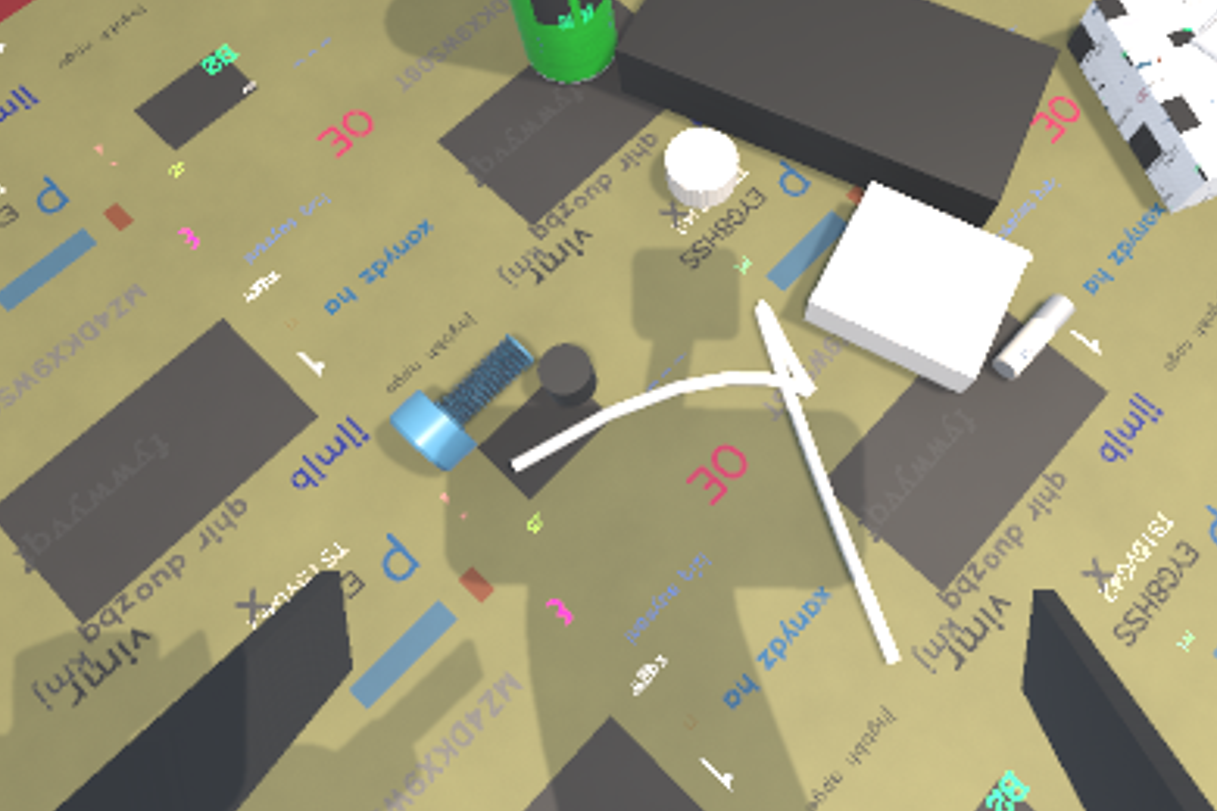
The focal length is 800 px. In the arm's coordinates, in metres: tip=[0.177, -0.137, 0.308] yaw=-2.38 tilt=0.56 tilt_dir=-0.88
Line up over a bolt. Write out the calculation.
Bolt: pixel (447, 419)
Going straight down, the gripper lands at: (701, 636)
Error right in the image: about -0.119 m
Error up in the image: about 0.093 m
Image right, in the arm's axes = (cos(yaw), sin(yaw)) = (cos(-2.38), sin(-2.38)) = (-0.724, -0.690)
Image up, in the arm's axes = (-sin(yaw), cos(yaw)) = (0.690, -0.724)
Move = error right * image right + error up * image up = -0.119 * (-0.724, -0.690) + 0.093 * (0.690, -0.724) = (0.150, 0.015) m
Target = tip + move = (0.177, -0.137) + (0.150, 0.015) = (0.327, -0.122) m
Length of the move = sqrt(0.150^2 + 0.015^2) = 0.151 m
Already lined up (within 0.02 m)? 0.151 >= 0.02, so no
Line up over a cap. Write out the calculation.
Cap: pixel (566, 375)
Going straight down, the gripper lands at: (701, 636)
Error right in the image: about -0.069 m
Error up in the image: about 0.120 m
Image right, in the arm's axes = (cos(yaw), sin(yaw)) = (cos(-2.38), sin(-2.38)) = (-0.724, -0.690)
Image up, in the arm's axes = (-sin(yaw), cos(yaw)) = (0.690, -0.724)
Move = error right * image right + error up * image up = -0.069 * (-0.724, -0.690) + 0.120 * (0.690, -0.724) = (0.133, -0.039) m
Target = tip + move = (0.177, -0.137) + (0.133, -0.039) = (0.310, -0.176) m
Length of the move = sqrt(0.133^2 + (-0.039)^2) = 0.139 m
Already lined up (within 0.02 m)? 0.139 >= 0.02, so no
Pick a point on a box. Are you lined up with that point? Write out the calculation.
Box: pixel (918, 288)
Going straight down, the gripper lands at: (701, 636)
Error right in the image: about 0.103 m
Error up in the image: about 0.171 m
Image right, in the arm's axes = (cos(yaw), sin(yaw)) = (cos(-2.38), sin(-2.38)) = (-0.724, -0.690)
Image up, in the arm's axes = (-sin(yaw), cos(yaw)) = (0.690, -0.724)
Move = error right * image right + error up * image up = 0.103 * (-0.724, -0.690) + 0.171 * (0.690, -0.724) = (0.043, -0.195) m
Target = tip + move = (0.177, -0.137) + (0.043, -0.195) = (0.220, -0.332) m
Length of the move = sqrt(0.043^2 + (-0.195)^2) = 0.200 m
Lined up (within 0.02 m)? 0.200 >= 0.02, so no
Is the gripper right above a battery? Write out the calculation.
Battery: pixel (1034, 335)
Going straight down, the gripper lands at: (701, 636)
Error right in the image: about 0.164 m
Error up in the image: about 0.152 m
Image right, in the arm's axes = (cos(yaw), sin(yaw)) = (cos(-2.38), sin(-2.38)) = (-0.724, -0.690)
Image up, in the arm's axes = (-sin(yaw), cos(yaw)) = (0.690, -0.724)
Move = error right * image right + error up * image up = 0.164 * (-0.724, -0.690) + 0.152 * (0.690, -0.724) = (-0.014, -0.223) m
Target = tip + move = (0.177, -0.137) + (-0.014, -0.223) = (0.163, -0.360) m
Length of the move = sqrt((-0.014)^2 + (-0.223)^2) = 0.223 m
Lined up (within 0.02 m)? 0.223 >= 0.02, so no
